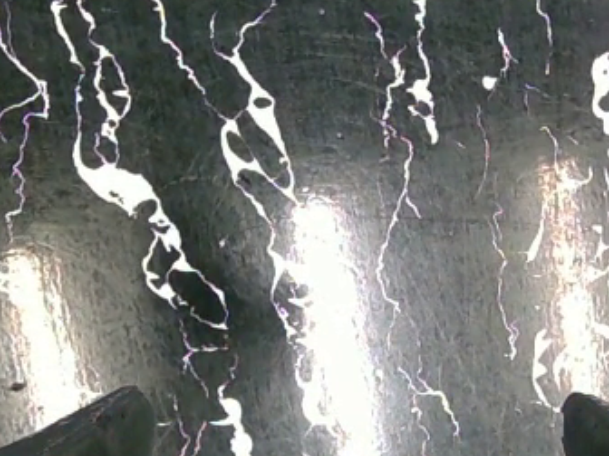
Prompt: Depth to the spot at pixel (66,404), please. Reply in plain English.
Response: Measured from the camera, the spot at pixel (66,404) is 276 millimetres away.

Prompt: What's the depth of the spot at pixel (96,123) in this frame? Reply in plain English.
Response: The camera is separated from the spot at pixel (96,123) by 279 millimetres.

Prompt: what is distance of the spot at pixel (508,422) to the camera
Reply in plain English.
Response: From the lens, the spot at pixel (508,422) is about 308 millimetres away.

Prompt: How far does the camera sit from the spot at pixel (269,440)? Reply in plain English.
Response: From the look of it, the spot at pixel (269,440) is 289 millimetres from the camera.

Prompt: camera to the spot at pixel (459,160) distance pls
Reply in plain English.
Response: In camera coordinates, the spot at pixel (459,160) has a depth of 303 millimetres.

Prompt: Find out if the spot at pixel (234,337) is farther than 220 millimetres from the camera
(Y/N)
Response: Y

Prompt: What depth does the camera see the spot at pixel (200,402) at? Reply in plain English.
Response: From the viewpoint of this photo, the spot at pixel (200,402) is 285 millimetres away.

